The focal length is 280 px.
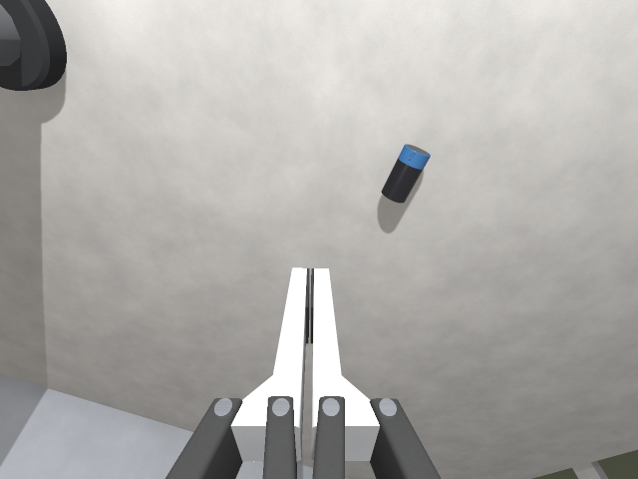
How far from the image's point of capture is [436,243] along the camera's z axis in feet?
1.077

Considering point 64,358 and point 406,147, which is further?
point 64,358

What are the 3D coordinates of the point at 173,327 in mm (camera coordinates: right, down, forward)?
(-229, 139, 438)

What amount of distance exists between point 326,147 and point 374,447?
243mm

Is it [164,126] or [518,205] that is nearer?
[164,126]

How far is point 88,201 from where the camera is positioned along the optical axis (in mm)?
315

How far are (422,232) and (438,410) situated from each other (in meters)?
0.432

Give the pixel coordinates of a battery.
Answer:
(405, 173)

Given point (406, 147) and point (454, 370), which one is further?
point (454, 370)

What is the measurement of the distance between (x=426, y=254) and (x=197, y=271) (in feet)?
0.967

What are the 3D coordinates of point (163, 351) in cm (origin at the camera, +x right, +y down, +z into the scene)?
(-26.6, 19.2, 47.5)

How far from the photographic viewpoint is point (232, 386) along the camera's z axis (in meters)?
0.531

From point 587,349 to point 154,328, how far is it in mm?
676

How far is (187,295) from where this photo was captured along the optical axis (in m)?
0.396

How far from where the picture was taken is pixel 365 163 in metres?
0.278

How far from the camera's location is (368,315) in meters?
0.403

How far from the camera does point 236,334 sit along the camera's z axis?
44.1cm

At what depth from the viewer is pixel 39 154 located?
287mm
